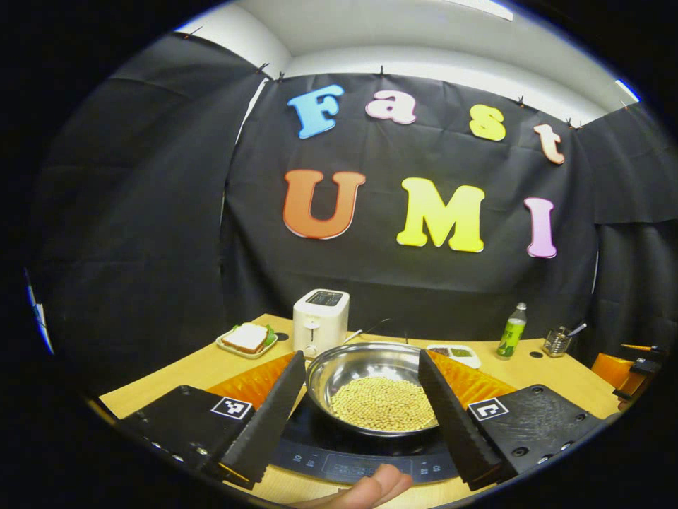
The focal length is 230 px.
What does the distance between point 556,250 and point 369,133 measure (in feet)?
3.221

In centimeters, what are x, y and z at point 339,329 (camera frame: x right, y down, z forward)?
(-0.3, 20.4, 52.1)

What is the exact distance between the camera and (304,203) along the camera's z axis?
831 millimetres

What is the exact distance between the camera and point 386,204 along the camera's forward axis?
795 millimetres

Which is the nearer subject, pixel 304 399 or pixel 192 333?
pixel 304 399

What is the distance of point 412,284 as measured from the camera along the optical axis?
2.567ft

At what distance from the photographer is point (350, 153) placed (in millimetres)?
804

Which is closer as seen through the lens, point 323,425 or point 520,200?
point 323,425

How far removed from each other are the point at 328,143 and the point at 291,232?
437 millimetres

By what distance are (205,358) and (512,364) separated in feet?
2.606

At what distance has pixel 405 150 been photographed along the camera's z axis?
0.766 meters

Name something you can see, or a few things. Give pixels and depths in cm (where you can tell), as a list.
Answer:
- single black cooktop (342,452)
- wooden table (554,375)
- sandwich (247,338): 49.0 cm

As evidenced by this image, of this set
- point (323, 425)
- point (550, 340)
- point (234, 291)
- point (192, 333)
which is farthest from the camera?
point (234, 291)

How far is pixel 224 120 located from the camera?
0.693m

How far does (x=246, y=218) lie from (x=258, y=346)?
0.575 meters

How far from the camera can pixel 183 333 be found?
638 mm

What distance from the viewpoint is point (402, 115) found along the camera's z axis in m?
0.756

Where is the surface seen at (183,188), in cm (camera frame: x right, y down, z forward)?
(-55.7, -26.0, 62.4)
